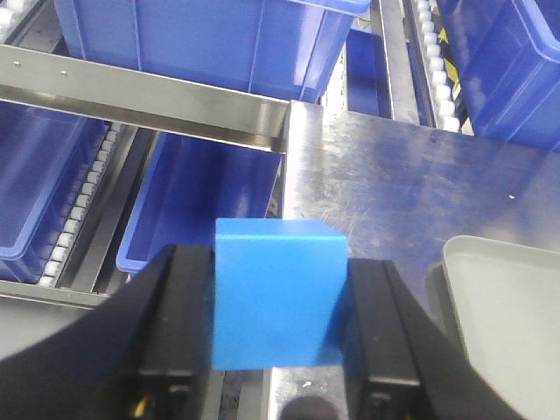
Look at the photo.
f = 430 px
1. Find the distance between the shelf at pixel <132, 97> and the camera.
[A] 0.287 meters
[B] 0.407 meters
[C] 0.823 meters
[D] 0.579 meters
D
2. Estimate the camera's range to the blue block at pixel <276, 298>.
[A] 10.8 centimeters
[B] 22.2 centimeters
A
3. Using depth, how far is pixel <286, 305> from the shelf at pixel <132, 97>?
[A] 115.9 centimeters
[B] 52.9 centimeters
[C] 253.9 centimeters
B
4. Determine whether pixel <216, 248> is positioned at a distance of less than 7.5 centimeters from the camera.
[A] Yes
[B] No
B
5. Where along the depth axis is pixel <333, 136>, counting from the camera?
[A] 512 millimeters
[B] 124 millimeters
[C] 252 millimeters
A
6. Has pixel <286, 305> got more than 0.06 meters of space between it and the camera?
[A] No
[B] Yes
B
